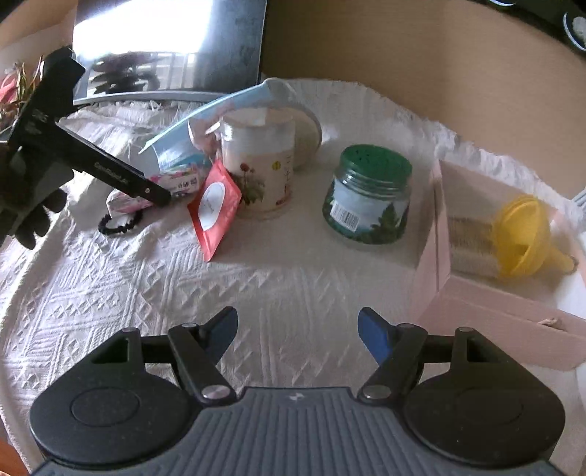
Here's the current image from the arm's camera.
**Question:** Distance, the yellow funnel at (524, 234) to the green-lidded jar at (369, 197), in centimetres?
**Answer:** 17

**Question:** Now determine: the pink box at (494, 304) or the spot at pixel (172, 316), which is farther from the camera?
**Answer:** spot at pixel (172, 316)

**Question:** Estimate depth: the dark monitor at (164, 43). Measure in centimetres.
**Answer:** 32

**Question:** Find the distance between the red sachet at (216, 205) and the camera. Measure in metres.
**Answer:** 0.24

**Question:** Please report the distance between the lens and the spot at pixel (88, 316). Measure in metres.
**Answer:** 0.18

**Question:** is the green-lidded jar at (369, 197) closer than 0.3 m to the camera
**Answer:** yep

